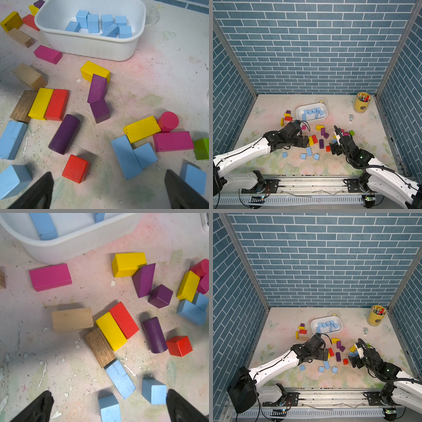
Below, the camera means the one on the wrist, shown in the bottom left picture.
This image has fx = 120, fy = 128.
Query: Compute the distance along the gripper's forward axis from the finger tips to the long blue brick at (120,379). (in centimeters) Answer in a sentence.
Result: To be level with the long blue brick at (120,379), the gripper must still advance 7.6 cm.
Query: Left or right: where is the long blue brick at (120,379) relative to the jaws? Answer in a sentence.
Result: To line up with the long blue brick at (120,379), the gripper must shift right.
Query: Check: the dark wood block at (99,347) lies to the left of the end effector?
Result: Yes.
Query: Quick check: fingertips to the dark wood block at (99,347), along the approach axis, how far in centimeters? Answer in a sentence.
Result: Ignoring sideways offset, the dark wood block at (99,347) is ahead of the fingertips along the approach axis by 9.5 cm.
